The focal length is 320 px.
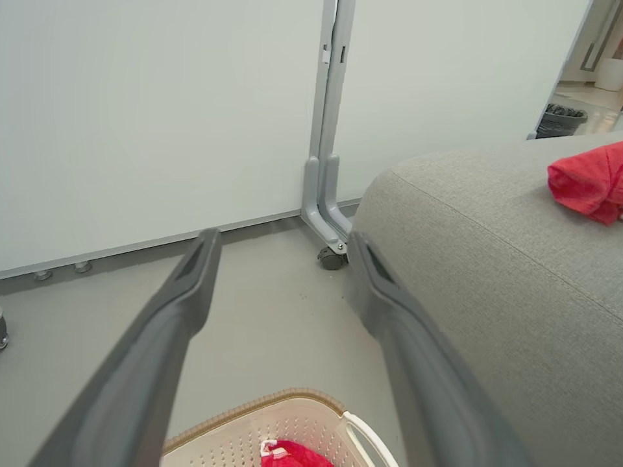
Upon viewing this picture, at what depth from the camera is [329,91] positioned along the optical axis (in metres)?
0.76

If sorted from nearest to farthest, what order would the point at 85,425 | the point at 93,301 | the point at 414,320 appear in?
1. the point at 85,425
2. the point at 414,320
3. the point at 93,301

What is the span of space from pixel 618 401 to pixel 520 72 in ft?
3.56

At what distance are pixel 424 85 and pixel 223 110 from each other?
575 mm

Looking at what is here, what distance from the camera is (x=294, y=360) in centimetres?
60.3

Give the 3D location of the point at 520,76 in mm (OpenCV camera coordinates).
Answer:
(683, -517, 1084)

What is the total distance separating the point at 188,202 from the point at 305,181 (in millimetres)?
312

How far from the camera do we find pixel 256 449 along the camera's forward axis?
42.2 cm

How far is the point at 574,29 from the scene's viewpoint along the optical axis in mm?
1099

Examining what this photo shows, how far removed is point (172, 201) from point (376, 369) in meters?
0.55

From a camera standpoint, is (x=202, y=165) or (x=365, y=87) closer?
(x=202, y=165)

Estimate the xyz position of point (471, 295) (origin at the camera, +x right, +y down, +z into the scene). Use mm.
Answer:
(206, 80, 438)

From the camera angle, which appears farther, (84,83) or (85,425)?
(84,83)

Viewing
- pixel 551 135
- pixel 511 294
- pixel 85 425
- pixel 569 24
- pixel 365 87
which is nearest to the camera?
pixel 85 425

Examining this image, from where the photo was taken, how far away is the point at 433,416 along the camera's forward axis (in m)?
0.06

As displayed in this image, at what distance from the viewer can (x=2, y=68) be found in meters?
0.42

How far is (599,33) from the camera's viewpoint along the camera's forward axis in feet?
12.08

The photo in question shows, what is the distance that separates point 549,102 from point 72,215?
1588mm

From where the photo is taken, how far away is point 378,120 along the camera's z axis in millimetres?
879

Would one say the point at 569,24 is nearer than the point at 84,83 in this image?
No

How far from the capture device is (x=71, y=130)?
51.3 cm

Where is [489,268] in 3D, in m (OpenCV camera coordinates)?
(0.221, 0.044, 0.422)

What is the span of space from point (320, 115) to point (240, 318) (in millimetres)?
515
